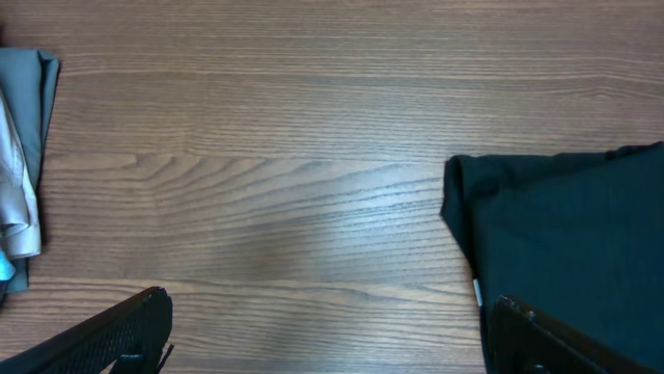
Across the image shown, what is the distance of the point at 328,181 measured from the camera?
1.116 feet

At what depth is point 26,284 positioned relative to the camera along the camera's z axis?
318 mm

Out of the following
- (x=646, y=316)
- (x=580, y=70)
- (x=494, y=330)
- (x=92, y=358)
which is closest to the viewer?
(x=92, y=358)

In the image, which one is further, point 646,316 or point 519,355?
point 646,316

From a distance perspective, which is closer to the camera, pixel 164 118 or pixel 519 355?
pixel 519 355

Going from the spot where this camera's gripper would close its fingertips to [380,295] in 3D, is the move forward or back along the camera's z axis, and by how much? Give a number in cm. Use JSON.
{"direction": "forward", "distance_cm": 23.1}

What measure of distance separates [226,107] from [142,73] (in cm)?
9.7

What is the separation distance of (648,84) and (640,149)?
8.0 cm

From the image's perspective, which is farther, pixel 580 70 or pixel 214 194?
pixel 580 70

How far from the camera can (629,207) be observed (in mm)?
323

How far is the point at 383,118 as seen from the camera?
35.0cm

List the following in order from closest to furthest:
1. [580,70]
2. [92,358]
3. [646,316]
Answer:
[92,358] < [646,316] < [580,70]

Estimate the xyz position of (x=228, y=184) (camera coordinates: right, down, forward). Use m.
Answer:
(-0.105, -0.004, 0.337)

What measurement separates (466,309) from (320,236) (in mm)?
159

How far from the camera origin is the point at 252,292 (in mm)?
324

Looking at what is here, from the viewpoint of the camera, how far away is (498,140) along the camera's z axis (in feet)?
1.148

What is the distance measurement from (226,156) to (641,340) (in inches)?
16.85

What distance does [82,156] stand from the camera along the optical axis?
0.338 metres

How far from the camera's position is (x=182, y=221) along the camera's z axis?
0.331 meters

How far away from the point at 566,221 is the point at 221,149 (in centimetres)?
34.6

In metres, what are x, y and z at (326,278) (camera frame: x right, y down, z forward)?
(-0.007, 0.088, 0.327)

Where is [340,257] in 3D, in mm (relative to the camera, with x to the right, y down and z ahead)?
(7, 67, 330)

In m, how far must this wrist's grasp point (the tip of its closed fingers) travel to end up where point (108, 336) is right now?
0.053

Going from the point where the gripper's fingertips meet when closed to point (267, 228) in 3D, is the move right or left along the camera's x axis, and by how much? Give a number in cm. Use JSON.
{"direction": "left", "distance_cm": 6.5}

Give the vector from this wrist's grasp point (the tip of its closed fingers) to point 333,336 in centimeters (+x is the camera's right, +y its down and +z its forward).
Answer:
(0.1, 10.7, 22.6)

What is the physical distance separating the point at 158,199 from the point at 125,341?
0.949 feet

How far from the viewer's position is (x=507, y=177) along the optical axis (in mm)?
323
